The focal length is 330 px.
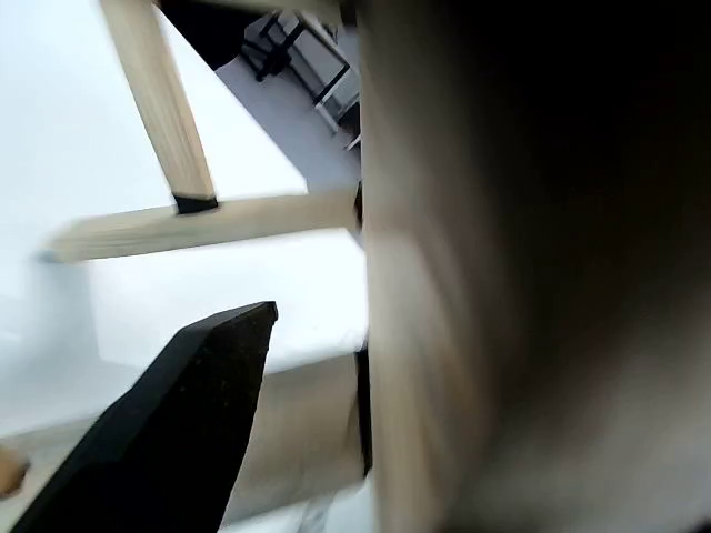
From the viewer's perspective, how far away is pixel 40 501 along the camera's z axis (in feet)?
0.144

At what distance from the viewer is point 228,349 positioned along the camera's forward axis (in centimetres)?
7.4

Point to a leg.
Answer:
(156, 99)

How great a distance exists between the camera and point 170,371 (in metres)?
0.061

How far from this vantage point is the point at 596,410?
0.241 feet

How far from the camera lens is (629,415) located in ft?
0.239

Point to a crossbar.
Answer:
(200, 222)
